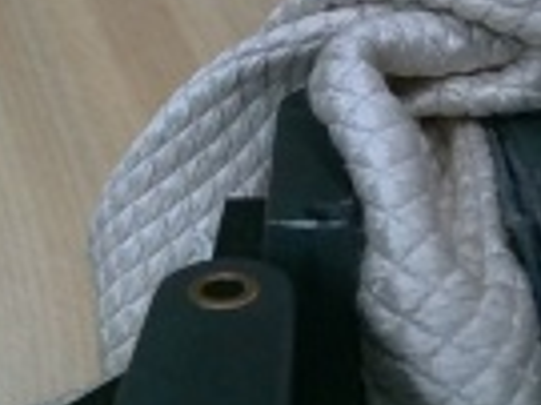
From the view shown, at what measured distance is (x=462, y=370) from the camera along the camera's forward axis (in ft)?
0.24

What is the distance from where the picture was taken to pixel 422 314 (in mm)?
75

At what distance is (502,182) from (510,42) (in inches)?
0.55

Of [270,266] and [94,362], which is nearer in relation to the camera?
[270,266]

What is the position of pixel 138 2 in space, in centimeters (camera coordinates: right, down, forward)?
(-2.6, -4.1, 17.5)

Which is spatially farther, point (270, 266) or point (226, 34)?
point (226, 34)

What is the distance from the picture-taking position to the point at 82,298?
0.15 meters

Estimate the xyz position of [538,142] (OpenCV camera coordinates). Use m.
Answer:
(0.027, -0.006, 0.086)

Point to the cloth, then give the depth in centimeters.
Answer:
(450, 114), 8.9 centimeters

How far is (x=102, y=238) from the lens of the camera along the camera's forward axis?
0.12m

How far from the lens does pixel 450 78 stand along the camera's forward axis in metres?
0.09

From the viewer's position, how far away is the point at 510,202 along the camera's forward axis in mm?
83

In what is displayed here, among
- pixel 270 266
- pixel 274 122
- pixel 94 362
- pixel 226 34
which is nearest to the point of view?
pixel 270 266

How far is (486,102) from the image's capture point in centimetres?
8.7

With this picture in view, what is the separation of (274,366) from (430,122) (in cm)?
3.8

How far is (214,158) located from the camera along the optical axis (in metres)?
0.10
